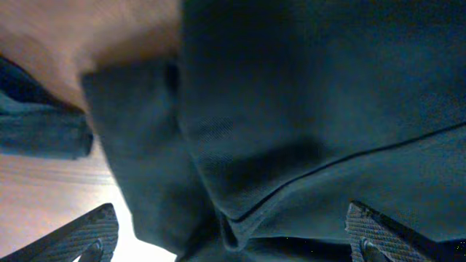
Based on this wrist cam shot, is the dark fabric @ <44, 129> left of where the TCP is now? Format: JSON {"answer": true}
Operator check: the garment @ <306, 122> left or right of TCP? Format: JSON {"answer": "right"}
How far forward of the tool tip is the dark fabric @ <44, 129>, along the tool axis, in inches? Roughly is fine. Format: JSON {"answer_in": 3}
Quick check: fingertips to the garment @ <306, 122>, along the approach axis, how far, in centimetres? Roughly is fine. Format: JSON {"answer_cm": 5}
